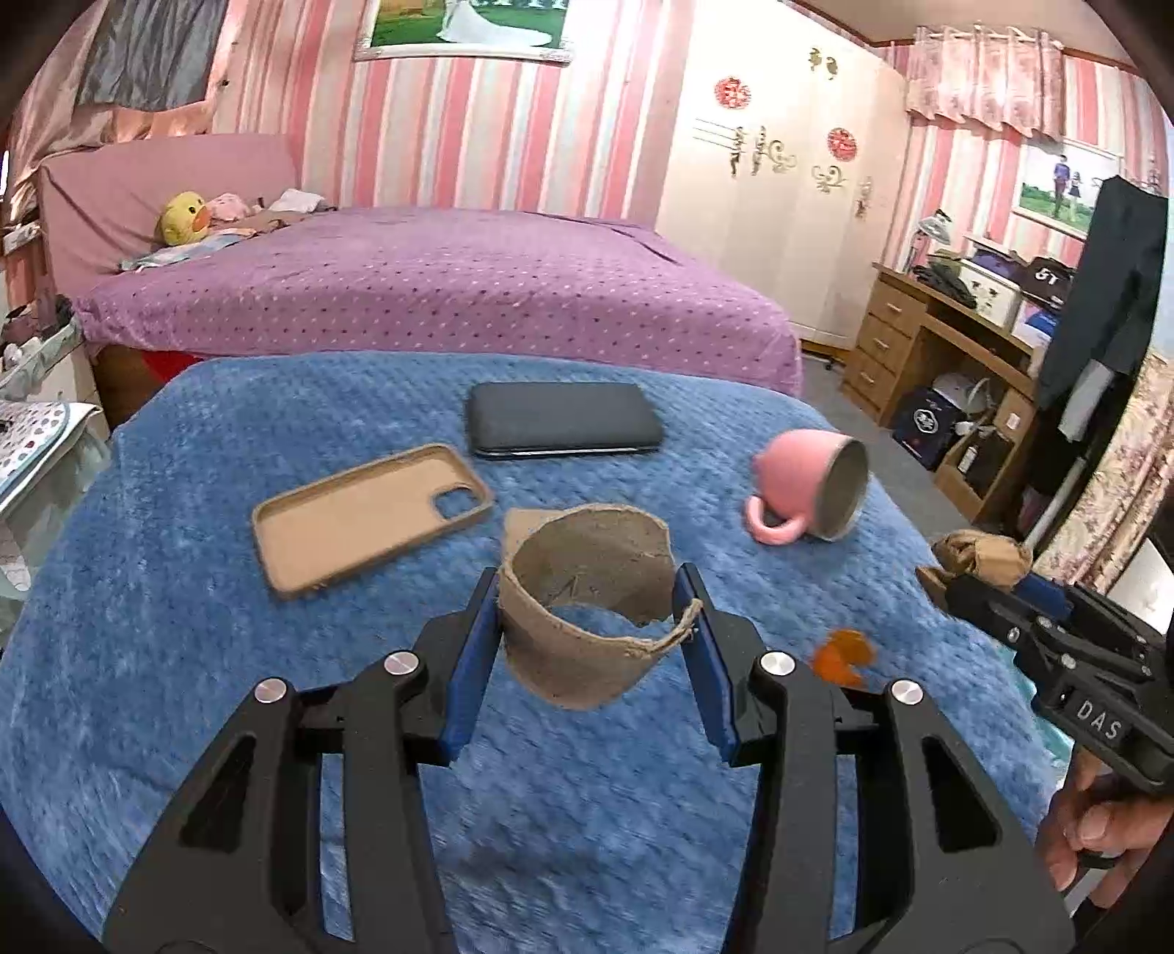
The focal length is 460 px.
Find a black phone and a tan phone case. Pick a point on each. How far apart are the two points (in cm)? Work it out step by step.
Black phone: at (562, 430), depth ≈ 34.3 cm
Tan phone case: at (367, 522), depth ≈ 25.0 cm
Gap in the image plane ≈ 12.9 cm
Depth gap = 34.3 − 25.0 = 9.3 cm
Distance = √(gap in the image plane² + depth gap²) = √(12.9² + 9.3²) = 15.9 cm
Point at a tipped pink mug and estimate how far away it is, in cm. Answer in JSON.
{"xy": [808, 492], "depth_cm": 28.0}
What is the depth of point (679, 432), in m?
0.39
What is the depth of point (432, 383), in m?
0.37
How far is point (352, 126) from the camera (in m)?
1.89
